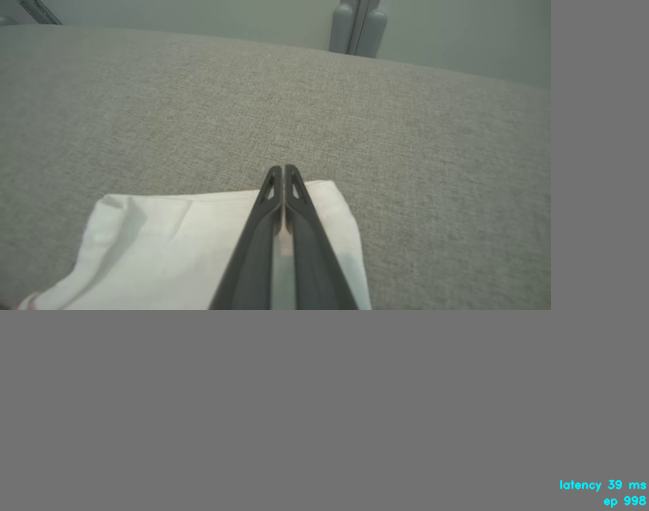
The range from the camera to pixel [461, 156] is 13.1 cm.
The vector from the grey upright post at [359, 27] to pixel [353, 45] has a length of 3.9 cm.
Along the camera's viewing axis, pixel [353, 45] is 46.2 cm out.
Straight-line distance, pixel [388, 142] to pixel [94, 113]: 21.4 cm.
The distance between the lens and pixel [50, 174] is 13.3 cm.
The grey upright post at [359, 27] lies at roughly 42.9 cm from the camera.
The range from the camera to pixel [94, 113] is 15.8 cm.
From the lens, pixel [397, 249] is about 10.4 cm away.
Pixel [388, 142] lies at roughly 13.7 cm from the camera.
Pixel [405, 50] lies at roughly 44.0 cm from the camera.
